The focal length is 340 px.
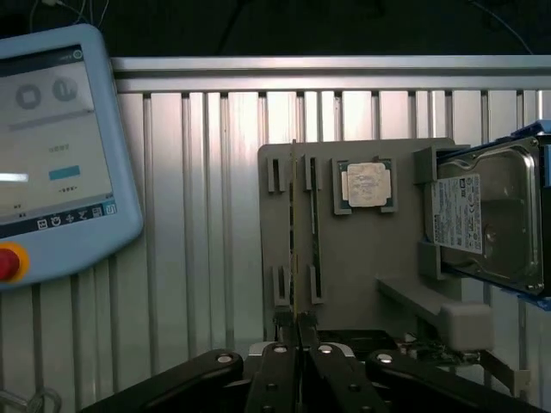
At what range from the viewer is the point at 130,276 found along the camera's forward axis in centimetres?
34.6

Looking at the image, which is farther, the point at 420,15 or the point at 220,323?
the point at 420,15

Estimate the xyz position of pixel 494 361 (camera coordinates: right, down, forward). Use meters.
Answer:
(0.167, 0.115, 0.254)

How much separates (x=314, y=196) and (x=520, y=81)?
10.32 inches

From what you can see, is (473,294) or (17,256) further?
(473,294)

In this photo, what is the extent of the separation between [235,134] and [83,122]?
0.471 ft

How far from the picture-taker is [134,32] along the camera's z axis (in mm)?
1174

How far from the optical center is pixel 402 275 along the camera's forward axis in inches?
13.68

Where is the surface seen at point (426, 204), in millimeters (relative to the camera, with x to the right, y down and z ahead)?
(151, -6, 335)

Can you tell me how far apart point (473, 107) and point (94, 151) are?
0.386 m

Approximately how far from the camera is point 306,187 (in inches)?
12.82

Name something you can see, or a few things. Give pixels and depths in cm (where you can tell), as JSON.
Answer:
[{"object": "table", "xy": [199, 215], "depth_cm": 35.0}, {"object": "hard drive", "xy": [485, 215], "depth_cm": 24.8}, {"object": "teach pendant", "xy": [52, 146], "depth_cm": 31.3}, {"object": "ram", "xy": [294, 241]}]

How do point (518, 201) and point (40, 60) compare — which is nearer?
point (518, 201)

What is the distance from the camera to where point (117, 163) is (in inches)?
12.31

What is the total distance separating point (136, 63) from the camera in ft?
1.136

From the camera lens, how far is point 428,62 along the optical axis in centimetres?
35.6

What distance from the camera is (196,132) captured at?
351 millimetres

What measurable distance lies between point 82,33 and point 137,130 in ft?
0.323
